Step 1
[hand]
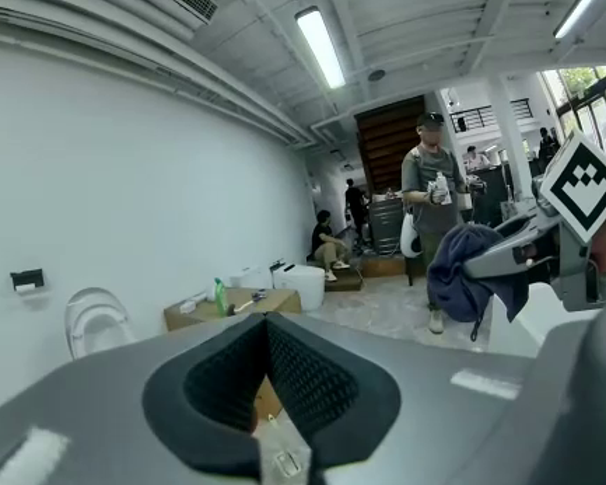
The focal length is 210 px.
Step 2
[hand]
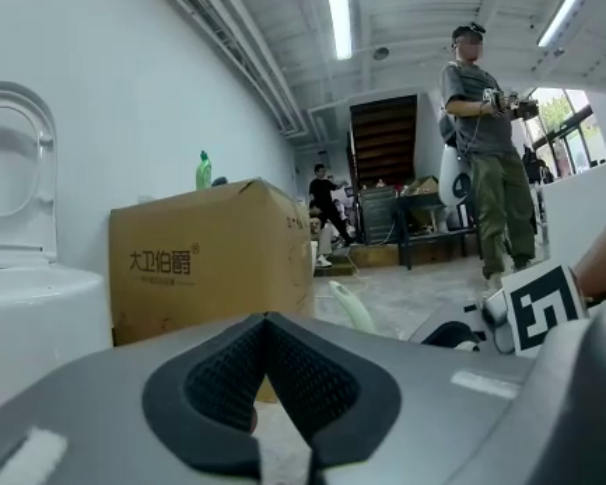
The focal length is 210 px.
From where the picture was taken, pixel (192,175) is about 4.3ft away.
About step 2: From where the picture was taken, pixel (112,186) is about 2.4ft away.
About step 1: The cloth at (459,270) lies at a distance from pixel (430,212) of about 5.3ft.
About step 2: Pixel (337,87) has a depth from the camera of 9.5ft.
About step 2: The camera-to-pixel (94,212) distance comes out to 2.1ft.
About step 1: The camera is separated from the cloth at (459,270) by 0.7ft.
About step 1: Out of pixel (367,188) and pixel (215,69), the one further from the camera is pixel (367,188).
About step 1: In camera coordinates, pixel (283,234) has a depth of 10.4ft.
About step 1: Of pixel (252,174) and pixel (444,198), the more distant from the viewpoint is pixel (252,174).
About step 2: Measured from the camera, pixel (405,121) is 11.6ft away.
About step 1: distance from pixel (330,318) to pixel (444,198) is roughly 5.3ft
